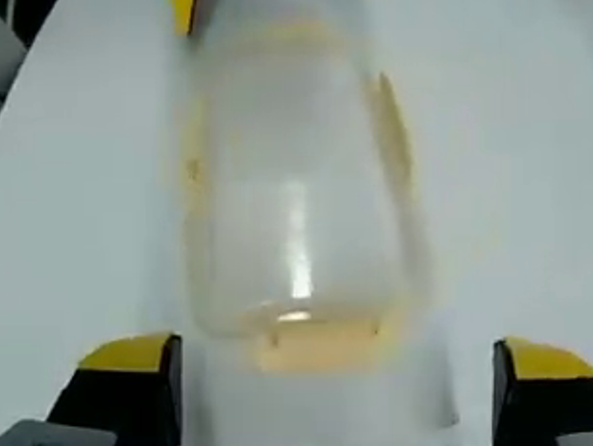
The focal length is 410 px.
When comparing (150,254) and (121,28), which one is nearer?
(150,254)

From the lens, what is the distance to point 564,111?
0.238 meters

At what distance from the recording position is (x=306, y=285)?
0.612 feet

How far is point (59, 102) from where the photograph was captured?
0.228 meters

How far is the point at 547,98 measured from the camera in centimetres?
24.2

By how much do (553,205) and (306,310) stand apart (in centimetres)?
15.3

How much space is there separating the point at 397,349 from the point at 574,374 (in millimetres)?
102

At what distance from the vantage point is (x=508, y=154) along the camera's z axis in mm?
220

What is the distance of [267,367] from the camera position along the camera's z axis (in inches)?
6.74

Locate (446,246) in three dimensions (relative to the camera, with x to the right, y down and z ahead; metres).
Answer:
(0.074, 0.013, 0.196)

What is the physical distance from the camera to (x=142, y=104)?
0.746 feet

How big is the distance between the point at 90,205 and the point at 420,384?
0.603 ft

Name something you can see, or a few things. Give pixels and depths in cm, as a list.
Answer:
- container [286, 185]: 20.7 cm

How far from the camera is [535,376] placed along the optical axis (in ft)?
0.269

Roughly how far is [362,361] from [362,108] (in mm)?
140

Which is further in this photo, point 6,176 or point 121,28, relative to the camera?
point 121,28

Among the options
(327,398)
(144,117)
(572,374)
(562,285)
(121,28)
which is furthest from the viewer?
(121,28)

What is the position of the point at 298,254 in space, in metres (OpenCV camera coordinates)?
(0.001, 0.015, 0.193)
